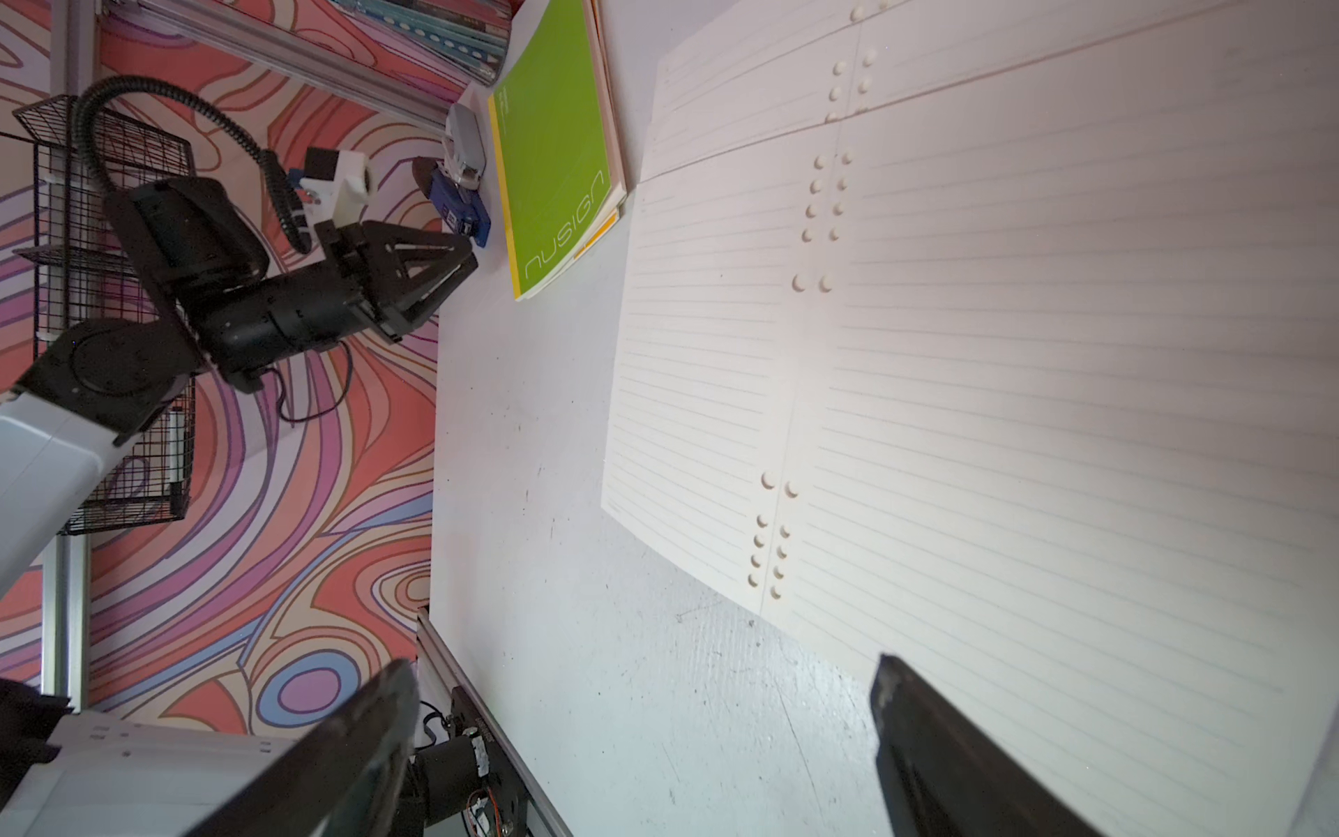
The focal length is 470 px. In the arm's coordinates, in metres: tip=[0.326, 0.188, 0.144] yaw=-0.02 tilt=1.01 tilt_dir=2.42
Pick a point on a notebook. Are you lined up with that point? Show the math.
Notebook: at (973, 402)
Where the gripper would land, going straight down: (921, 589)
Offset right in the picture: about 0.023 m
Offset up in the picture: about 0.064 m
Picture right, in the arm's axes = (cos(yaw), sin(yaw)) = (cos(-0.02), sin(-0.02)) = (1.000, -0.020)
Picture up, in the arm's axes = (-sin(yaw), cos(yaw)) = (0.020, 1.000)
Move = offset right * picture right + offset up * picture up = 0.023 * (1.000, -0.020) + 0.064 * (0.020, 1.000) = (0.024, 0.064) m
Target = tip + move = (0.326, 0.188) + (0.024, 0.064) = (0.350, 0.252) m
Length of the move = sqrt(0.024^2 + 0.064^2) = 0.068 m
Lined up (within 0.02 m)? 0.068 >= 0.02, so no
